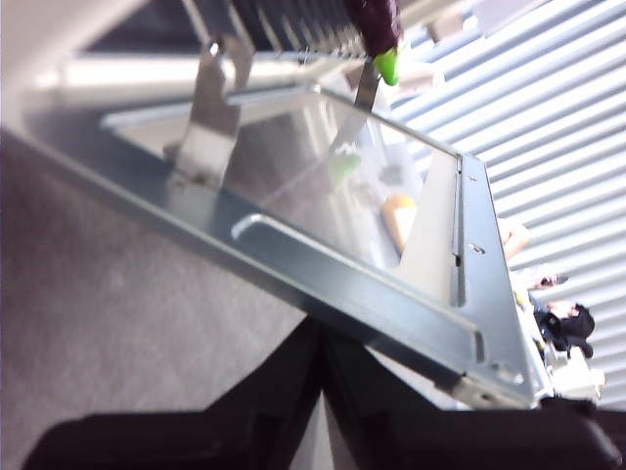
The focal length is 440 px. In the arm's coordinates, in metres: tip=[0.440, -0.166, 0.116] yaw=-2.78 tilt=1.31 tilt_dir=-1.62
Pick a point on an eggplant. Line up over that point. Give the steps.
Eggplant: pixel (379, 20)
Spot straight below the gripper: (324, 342)
Error right in the image ≈ 0.030 m
Error up in the image ≈ 0.238 m
Image right, in the arm's axes = (cos(yaw), sin(yaw)) = (cos(-2.78), sin(-2.78)) = (-0.935, -0.354)
Image up, in the arm's axes = (-sin(yaw), cos(yaw)) = (0.354, -0.935)
Move = error right × image right + error up × image up = 0.030 × (-0.935, -0.354) + 0.238 × (0.354, -0.935) = (0.056, -0.233) m
Goal = tip + move = (0.440, -0.166) + (0.056, -0.233) = (0.496, -0.399) m
Length of the move = √(0.056² + (-0.233)²) = 0.240 m
Lined up before moving (within 0.02 m)? 0.240 ≥ 0.02, so no
